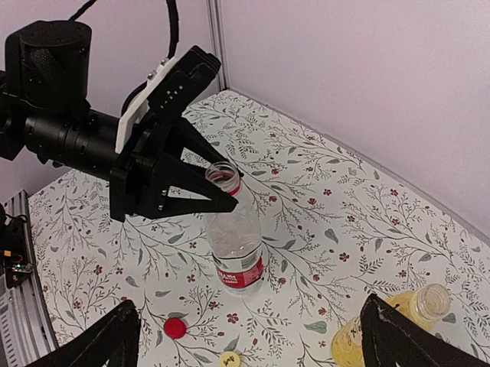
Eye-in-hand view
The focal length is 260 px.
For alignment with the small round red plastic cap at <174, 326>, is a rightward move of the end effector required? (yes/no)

no

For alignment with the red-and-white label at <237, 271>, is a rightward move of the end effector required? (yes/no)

no

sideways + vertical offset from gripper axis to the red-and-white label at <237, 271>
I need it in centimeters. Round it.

left by 1 cm; down by 14 cm

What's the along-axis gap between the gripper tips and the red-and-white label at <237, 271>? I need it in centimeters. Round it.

16 cm

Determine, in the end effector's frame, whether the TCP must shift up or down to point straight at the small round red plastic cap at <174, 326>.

down

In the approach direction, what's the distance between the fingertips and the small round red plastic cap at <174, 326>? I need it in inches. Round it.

6 in

